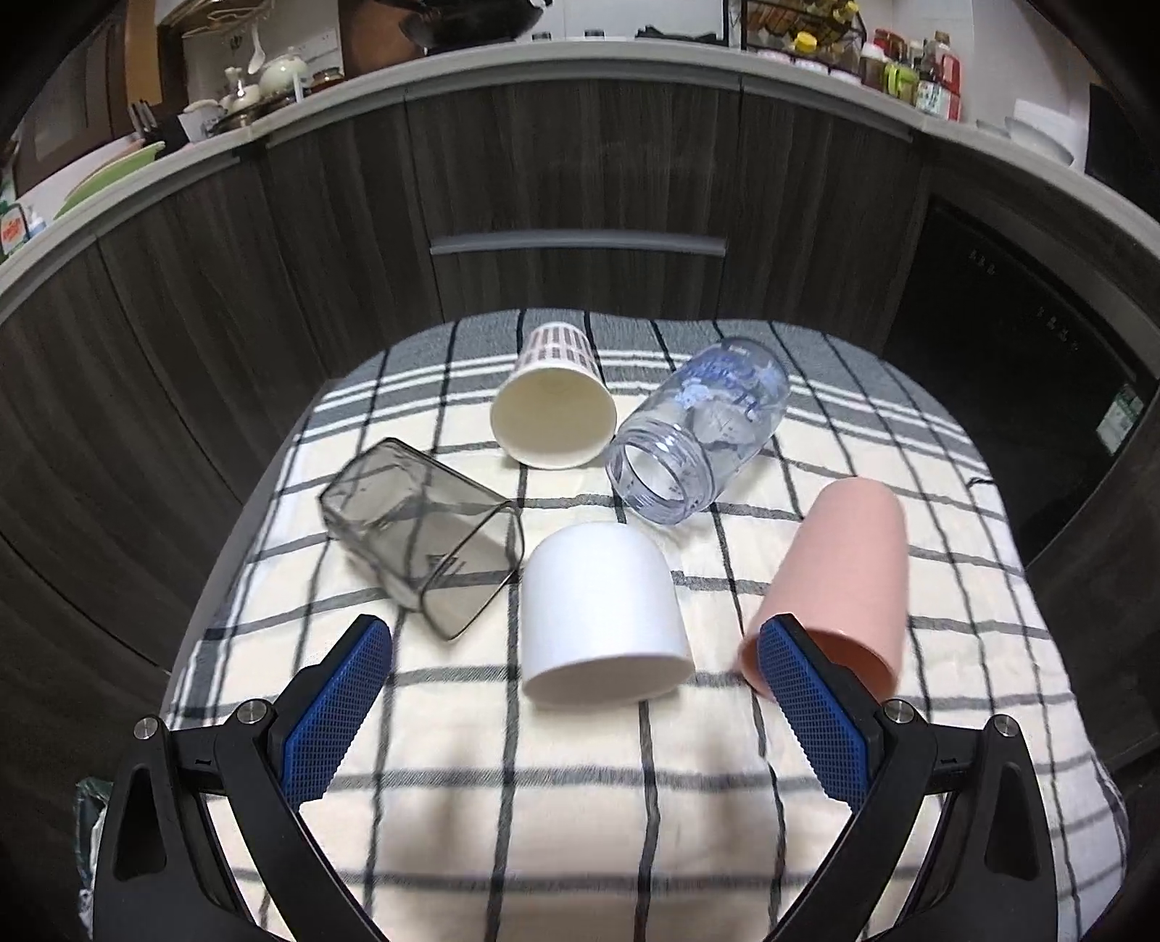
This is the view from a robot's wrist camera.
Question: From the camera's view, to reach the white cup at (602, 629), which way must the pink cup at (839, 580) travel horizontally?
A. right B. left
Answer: B

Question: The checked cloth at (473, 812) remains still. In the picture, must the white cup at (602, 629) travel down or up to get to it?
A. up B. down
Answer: B

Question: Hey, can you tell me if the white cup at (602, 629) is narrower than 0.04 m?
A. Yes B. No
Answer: B

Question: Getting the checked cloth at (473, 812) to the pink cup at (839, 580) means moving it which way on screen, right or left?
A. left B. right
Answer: B

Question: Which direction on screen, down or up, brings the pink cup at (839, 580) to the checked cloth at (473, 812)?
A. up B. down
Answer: B

